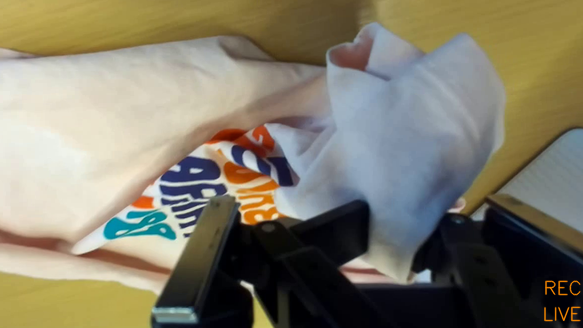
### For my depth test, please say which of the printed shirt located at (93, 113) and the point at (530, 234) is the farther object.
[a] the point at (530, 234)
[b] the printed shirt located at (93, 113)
[b] the printed shirt located at (93, 113)

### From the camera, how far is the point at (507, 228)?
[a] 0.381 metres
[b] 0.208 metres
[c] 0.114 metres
[c] 0.114 metres

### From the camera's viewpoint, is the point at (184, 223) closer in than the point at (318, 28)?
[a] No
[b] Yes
[a] No

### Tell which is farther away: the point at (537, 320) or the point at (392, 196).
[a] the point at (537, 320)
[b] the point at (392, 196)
[b] the point at (392, 196)

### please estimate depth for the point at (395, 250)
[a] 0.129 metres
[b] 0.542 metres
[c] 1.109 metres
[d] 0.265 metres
[a] 0.129 metres

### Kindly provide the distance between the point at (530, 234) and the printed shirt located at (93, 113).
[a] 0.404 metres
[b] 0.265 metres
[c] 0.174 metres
[b] 0.265 metres

